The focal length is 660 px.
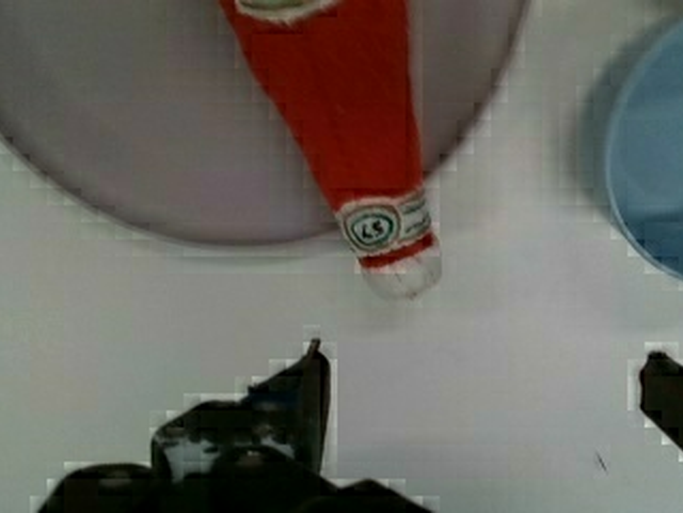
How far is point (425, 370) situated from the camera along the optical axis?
29.7 cm

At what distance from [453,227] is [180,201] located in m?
0.127

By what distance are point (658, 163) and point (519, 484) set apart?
16.1cm

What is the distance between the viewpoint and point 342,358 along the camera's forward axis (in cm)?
29.9

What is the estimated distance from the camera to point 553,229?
0.303 metres

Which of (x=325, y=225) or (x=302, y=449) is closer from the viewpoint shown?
(x=302, y=449)

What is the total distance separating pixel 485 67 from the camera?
29.9 cm

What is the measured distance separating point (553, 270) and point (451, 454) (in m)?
0.096

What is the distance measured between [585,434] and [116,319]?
0.217 meters

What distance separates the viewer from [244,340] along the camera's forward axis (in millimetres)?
300

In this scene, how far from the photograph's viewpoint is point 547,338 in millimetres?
299

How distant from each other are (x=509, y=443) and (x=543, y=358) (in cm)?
4.1

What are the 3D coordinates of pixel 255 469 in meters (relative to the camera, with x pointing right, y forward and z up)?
(-0.013, 0.096, -0.031)

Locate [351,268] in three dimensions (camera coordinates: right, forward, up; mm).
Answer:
(4, 306, -6)

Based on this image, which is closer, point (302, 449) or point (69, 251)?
point (302, 449)

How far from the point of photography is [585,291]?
0.987 ft

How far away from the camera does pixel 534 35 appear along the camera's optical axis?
318 mm

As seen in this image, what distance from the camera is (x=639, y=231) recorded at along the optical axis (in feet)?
0.992

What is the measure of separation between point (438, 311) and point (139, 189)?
0.148 m

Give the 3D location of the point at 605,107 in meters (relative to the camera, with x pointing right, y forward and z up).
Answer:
(0.126, 0.311, 0.071)

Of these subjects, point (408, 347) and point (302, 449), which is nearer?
point (302, 449)
